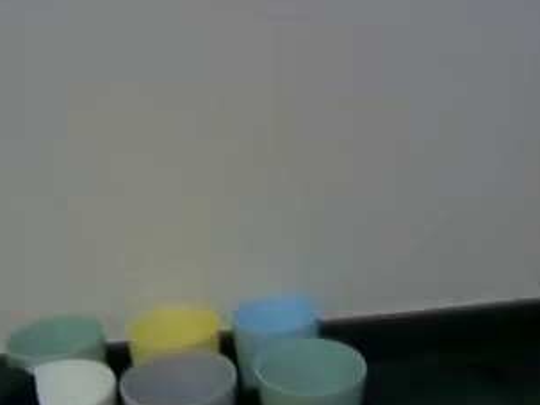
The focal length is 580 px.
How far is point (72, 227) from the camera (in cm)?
47.9
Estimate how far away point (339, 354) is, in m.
0.410
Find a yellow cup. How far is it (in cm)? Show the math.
Pixel: (179, 329)
Opposite edges: (130, 338), (219, 324)
Size in the image = √((219 - 130)² + (338 - 324)²) = 90 px
Real size ≈ 7.0 cm
Depth = focal length · real size / size in the image = 580 · 7.0 / 90 = 45.1 cm
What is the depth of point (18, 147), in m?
0.456
